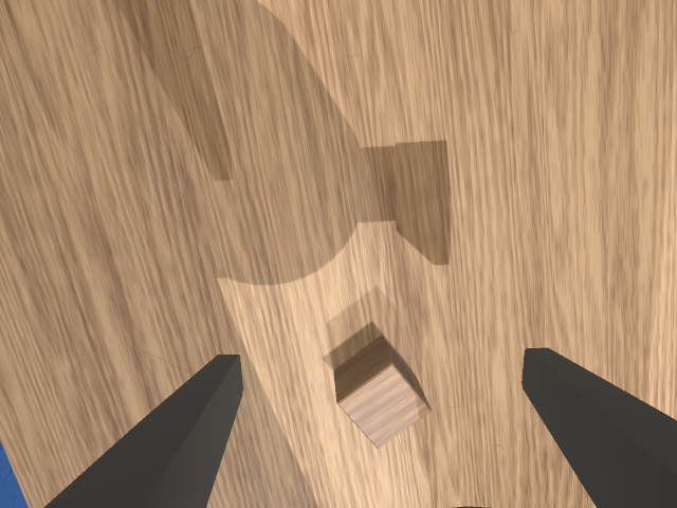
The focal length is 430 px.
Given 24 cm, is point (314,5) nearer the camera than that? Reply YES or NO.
YES
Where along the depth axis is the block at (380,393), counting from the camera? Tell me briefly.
Maybe 16.4 cm.
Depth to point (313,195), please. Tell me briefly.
Approximately 17.1 cm.
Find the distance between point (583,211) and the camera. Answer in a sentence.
Its depth is about 17.9 cm.
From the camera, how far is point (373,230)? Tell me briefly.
17.6 cm or so.
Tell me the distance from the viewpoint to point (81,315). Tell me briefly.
17.7 cm from the camera.
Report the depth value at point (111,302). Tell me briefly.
Roughly 17.6 cm from the viewpoint.
